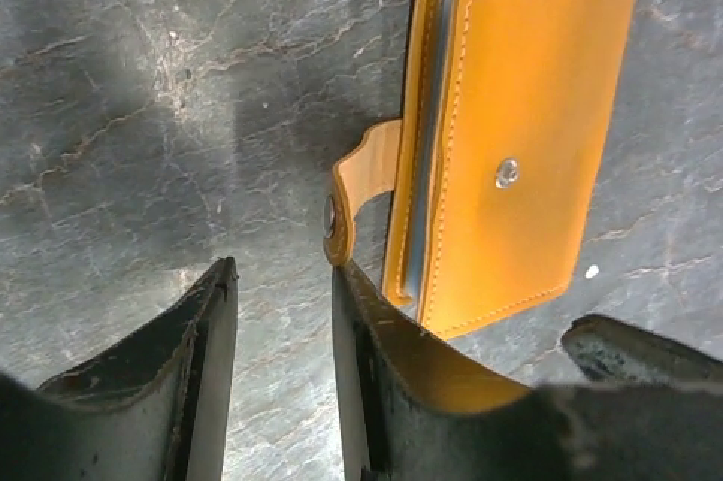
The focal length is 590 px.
Query: To tow the round metal stud located at (508, 174) closer to the centre of the photo, which side of it should the rope be tied to, left or right?
Result: left
Query: If the tan strap located at (362, 175) were pushed directly away from the round metal stud located at (508, 174), would it move to the right or left in the image?
Result: left
